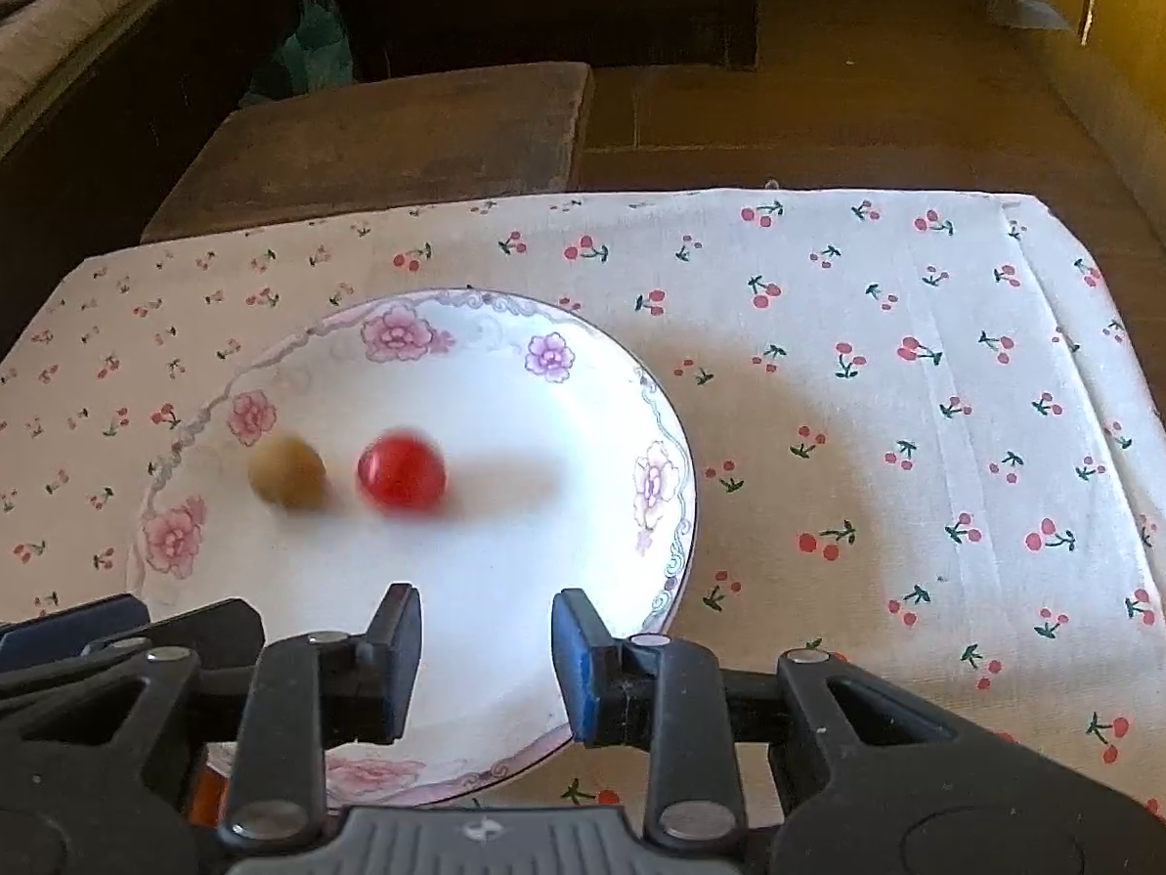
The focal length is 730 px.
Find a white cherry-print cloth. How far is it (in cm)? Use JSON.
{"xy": [939, 486], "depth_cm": 20.4}
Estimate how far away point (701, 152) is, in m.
0.744
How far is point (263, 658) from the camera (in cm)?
9.0
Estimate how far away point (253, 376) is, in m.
0.264
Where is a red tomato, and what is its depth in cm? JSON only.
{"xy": [402, 472], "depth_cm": 23.2}
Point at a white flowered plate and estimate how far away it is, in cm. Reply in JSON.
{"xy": [564, 450], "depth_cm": 23.9}
